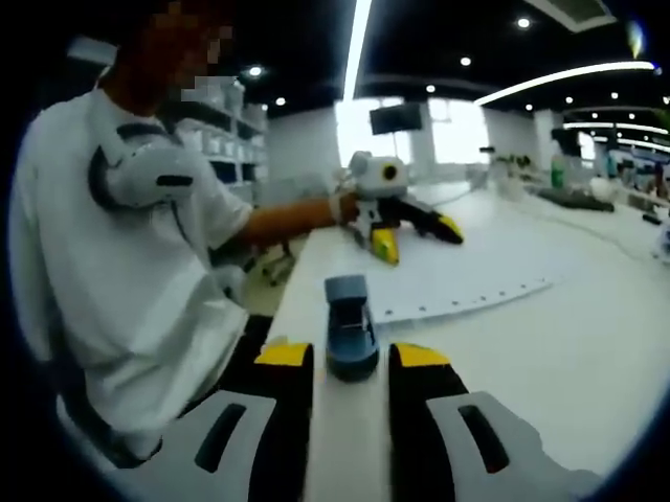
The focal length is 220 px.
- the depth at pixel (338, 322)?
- 12.1 centimetres
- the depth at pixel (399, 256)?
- 26.4 centimetres
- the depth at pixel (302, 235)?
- 47.8 centimetres
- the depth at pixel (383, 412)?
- 8.3 centimetres
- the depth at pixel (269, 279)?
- 190.2 centimetres
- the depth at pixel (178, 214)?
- 28.1 centimetres
